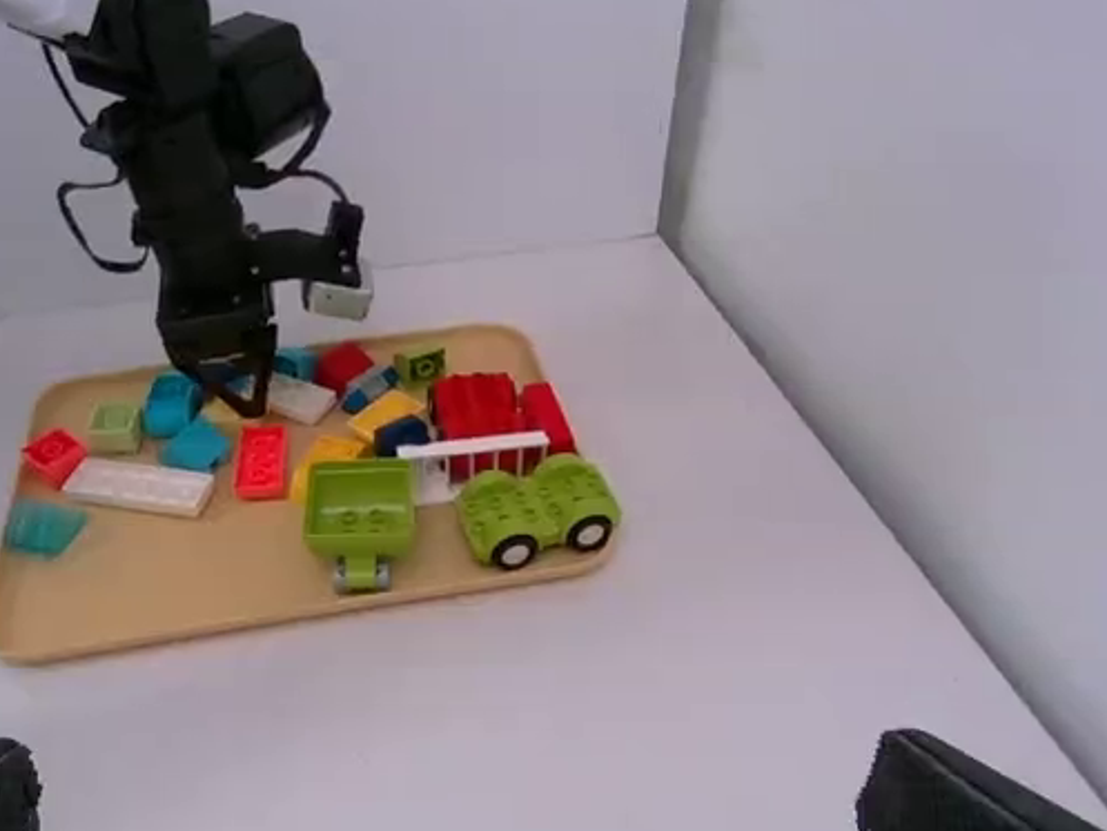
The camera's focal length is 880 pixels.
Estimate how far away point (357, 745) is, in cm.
45.1
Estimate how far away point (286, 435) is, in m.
0.615
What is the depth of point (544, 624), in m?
0.506
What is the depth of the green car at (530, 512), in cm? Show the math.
Actual size: about 9.3 cm
Opposite edges: (464, 529), (611, 493)
Apparent size = sqrt((611 - 464)^2 + (529 - 493)^2) = 151 px
Distance from the camera = focal length * actual size / apparent size = 880 * 9.3 / 151 = 54.2 cm
